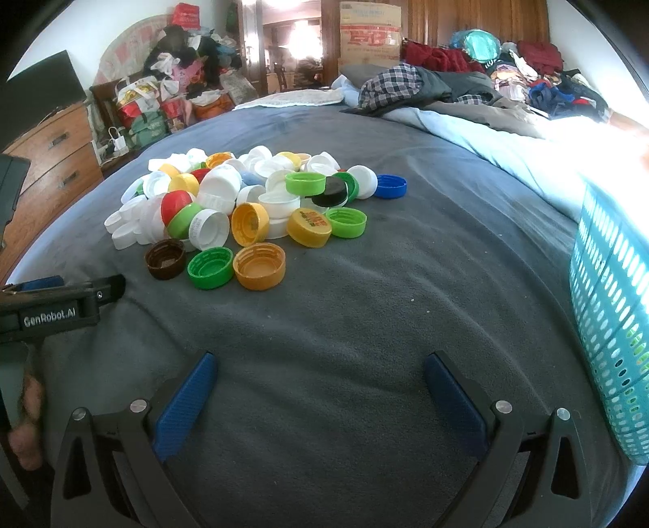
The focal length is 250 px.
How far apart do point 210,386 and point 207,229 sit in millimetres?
106

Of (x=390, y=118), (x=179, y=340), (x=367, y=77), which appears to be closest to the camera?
(x=179, y=340)

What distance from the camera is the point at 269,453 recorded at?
0.249 feet

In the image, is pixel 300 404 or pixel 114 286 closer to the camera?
pixel 300 404

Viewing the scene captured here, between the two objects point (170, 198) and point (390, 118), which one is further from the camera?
point (390, 118)

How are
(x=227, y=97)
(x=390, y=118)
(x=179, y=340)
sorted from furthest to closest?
(x=227, y=97)
(x=390, y=118)
(x=179, y=340)

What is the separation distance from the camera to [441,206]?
0.216m

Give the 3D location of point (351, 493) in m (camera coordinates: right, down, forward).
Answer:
(0.012, 0.077, 0.066)

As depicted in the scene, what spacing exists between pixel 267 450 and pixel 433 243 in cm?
16.7

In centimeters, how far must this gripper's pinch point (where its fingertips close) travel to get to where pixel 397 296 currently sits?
5.0

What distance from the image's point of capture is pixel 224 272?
13.4 cm

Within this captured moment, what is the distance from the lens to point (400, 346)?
0.111 meters

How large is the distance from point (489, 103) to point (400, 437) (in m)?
0.952

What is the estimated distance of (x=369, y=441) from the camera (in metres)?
0.080

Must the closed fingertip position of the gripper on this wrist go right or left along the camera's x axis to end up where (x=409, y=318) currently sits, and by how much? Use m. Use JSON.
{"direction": "right", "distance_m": 0.045}

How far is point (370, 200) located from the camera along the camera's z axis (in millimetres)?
217

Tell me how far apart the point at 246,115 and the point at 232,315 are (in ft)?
2.318

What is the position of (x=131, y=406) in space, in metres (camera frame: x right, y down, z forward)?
(-0.062, 0.042, 0.057)

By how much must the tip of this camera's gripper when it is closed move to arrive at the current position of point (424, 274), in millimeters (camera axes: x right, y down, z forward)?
(65, -41, 17)

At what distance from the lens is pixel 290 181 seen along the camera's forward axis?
16.9 centimetres

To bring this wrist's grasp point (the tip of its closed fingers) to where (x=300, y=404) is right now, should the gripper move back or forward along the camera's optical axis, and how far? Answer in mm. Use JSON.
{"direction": "back", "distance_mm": 39}

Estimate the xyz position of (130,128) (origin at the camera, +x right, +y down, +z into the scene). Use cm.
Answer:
(-100.5, -81.4, 84.9)

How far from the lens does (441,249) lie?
0.167m

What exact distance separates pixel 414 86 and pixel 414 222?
611mm

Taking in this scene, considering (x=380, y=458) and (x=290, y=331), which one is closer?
(x=380, y=458)

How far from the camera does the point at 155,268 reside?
0.135 metres

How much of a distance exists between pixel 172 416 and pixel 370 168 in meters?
0.304
